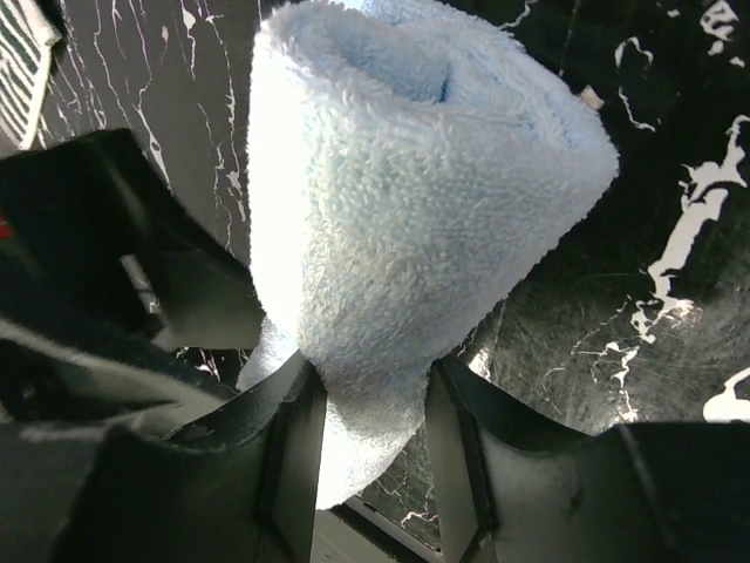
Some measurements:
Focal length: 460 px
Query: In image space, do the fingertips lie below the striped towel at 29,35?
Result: Yep.
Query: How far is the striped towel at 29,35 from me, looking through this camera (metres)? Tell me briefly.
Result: Roughly 0.271 m from the viewpoint.
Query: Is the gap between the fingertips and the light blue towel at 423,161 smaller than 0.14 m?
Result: Yep
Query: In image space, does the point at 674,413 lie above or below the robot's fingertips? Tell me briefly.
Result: The point at 674,413 appears below the robot's fingertips in the photo.
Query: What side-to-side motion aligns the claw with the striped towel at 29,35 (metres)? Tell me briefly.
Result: Approximately 0.206 m to the left.
